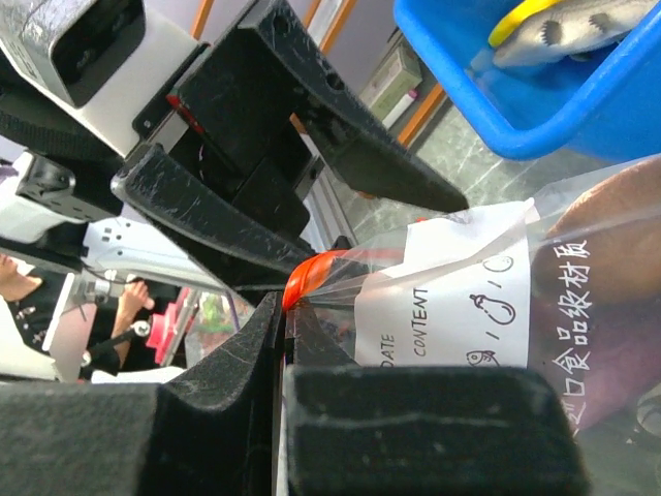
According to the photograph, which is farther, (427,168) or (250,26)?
(427,168)

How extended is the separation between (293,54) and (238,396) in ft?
0.505

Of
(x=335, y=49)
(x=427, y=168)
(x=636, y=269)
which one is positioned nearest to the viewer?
(x=636, y=269)

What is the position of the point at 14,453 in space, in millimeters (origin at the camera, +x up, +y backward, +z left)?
(-15, -30, 22)

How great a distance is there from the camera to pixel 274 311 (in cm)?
12.8

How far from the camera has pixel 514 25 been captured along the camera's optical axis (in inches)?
16.15

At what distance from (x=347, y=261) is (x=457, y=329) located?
3.8 cm

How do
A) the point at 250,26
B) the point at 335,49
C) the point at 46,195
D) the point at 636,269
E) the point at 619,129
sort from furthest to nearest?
1. the point at 335,49
2. the point at 46,195
3. the point at 619,129
4. the point at 250,26
5. the point at 636,269

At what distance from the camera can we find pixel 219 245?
16.8 centimetres

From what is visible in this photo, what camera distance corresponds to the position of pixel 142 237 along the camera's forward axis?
0.499m

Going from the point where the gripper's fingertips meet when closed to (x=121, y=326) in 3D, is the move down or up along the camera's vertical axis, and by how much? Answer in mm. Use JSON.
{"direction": "down", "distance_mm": 235}

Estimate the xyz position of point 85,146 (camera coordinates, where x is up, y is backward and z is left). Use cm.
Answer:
(5.2, -22.1, 12.6)

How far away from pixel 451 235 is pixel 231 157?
9.8 centimetres

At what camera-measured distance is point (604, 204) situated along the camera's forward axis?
0.449ft

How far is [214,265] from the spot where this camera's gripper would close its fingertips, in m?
0.058

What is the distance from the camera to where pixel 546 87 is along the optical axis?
0.402 m

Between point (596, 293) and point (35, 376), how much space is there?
12.016ft

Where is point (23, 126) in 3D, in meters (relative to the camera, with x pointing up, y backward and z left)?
(0.057, -0.201, 0.145)

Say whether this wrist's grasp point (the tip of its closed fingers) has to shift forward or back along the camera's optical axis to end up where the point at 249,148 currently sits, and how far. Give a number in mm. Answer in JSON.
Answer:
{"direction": "forward", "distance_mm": 46}

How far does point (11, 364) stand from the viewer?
288.4 cm

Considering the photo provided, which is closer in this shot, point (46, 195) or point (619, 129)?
point (619, 129)

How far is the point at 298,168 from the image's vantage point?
0.236 m

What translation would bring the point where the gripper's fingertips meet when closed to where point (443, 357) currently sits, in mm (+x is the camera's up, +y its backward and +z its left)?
(-15, 11, -48)

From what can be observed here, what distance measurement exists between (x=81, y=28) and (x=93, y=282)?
40.80 inches

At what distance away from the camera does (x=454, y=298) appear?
13.6 centimetres

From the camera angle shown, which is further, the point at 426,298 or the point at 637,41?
the point at 637,41

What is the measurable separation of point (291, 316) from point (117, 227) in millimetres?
436
